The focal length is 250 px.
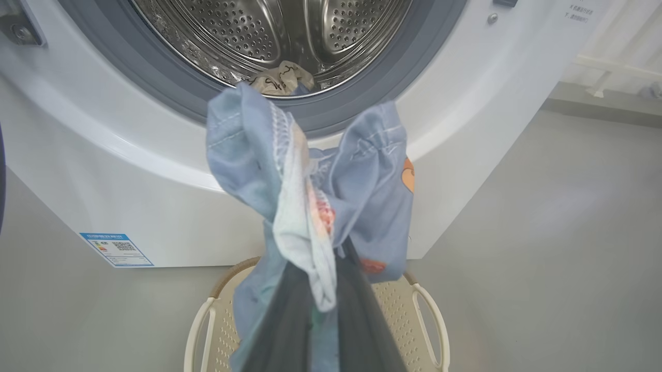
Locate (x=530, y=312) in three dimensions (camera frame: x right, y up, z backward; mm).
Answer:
(373, -247, -453)

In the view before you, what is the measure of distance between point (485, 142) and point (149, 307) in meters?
0.554

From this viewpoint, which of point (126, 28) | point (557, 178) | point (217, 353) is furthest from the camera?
point (557, 178)

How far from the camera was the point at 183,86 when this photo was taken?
234mm

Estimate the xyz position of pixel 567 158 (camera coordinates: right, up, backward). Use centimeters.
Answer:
(81.7, 7.4, -83.9)

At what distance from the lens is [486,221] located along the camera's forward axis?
0.602m

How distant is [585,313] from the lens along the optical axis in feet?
1.504

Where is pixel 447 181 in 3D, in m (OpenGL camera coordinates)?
(0.156, -0.002, -0.336)

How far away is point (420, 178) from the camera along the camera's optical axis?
325 millimetres

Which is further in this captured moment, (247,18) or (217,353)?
(247,18)

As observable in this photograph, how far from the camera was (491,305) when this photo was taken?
1.503 feet

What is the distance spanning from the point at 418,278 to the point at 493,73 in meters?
0.383

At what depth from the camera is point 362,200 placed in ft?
0.301

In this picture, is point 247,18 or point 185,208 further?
point 247,18

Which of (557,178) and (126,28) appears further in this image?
(557,178)

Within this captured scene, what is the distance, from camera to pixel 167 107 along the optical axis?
23.8 cm

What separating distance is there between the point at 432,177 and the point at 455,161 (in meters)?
0.035

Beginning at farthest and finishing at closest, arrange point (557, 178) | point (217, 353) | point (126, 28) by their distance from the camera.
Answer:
point (557, 178), point (217, 353), point (126, 28)

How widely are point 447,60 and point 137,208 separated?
0.388m

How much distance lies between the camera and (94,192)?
280 mm

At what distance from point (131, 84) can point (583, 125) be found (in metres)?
1.525

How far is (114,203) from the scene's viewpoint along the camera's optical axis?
0.972ft

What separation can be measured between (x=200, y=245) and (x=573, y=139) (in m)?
1.299
